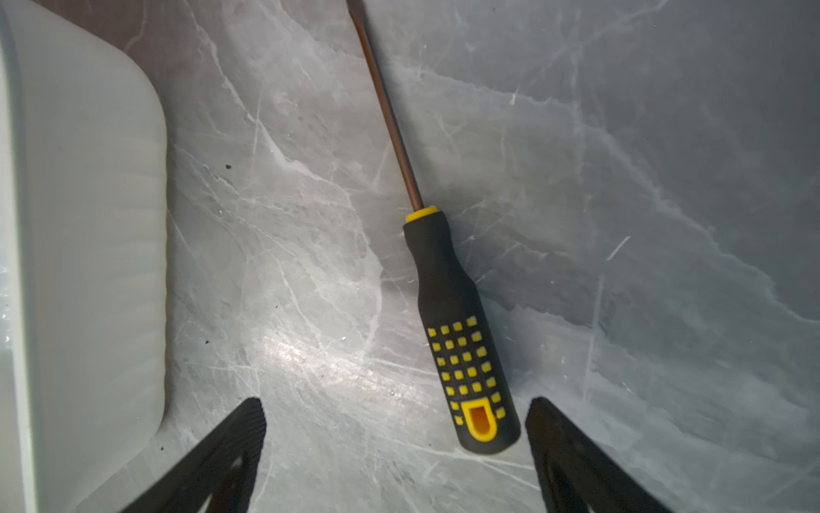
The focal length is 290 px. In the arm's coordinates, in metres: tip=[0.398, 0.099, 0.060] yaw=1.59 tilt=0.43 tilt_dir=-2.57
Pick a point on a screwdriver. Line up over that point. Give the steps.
Screwdriver: at (454, 319)
Going straight down, the gripper lands at: (422, 349)
Offset right in the picture ≈ 0.015 m
Offset up in the picture ≈ 0.024 m
Picture right, in the arm's axes = (cos(yaw), sin(yaw)) = (cos(1.59), sin(1.59)) = (-0.019, 1.000)
Picture up, in the arm's axes = (-sin(yaw), cos(yaw)) = (-1.000, -0.019)
Move = offset right × picture right + offset up × picture up = 0.015 × (-0.019, 1.000) + 0.024 × (-1.000, -0.019) = (-0.024, 0.015) m
Target = tip + move = (0.398, 0.099) + (-0.024, 0.015) = (0.374, 0.114) m
Distance to move = √((-0.024)² + 0.015²) = 0.028 m
Lined up to begin with (within 0.02 m)? 0.028 ≥ 0.02, so no
